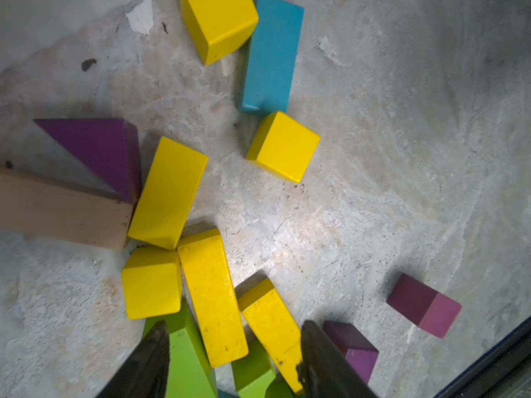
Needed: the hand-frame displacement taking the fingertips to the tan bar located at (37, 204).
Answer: Move 11.0 cm to the left, 2.9 cm up and 5.0 cm forward.
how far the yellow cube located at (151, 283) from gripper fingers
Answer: 5.9 cm.
